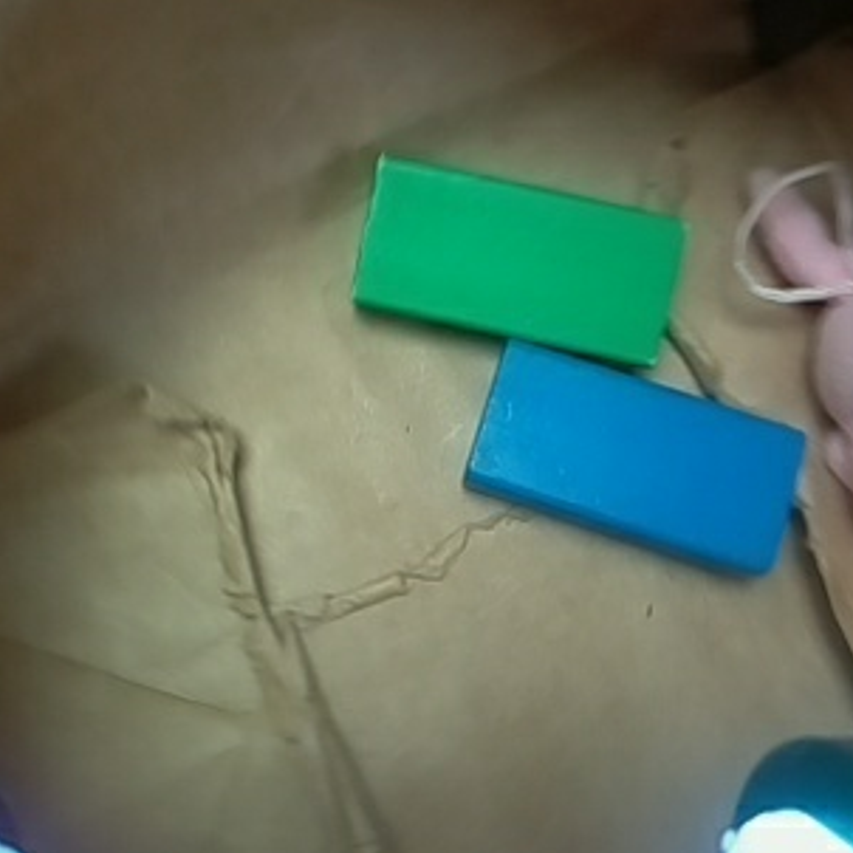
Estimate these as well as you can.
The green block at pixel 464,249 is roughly three centimetres across.
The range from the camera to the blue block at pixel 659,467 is eighteen centimetres.
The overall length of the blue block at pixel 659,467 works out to six centimetres.
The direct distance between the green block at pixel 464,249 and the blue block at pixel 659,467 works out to six centimetres.
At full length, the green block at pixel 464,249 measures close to six centimetres.
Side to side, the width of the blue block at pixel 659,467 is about three centimetres.
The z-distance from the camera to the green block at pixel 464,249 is eighteen centimetres.
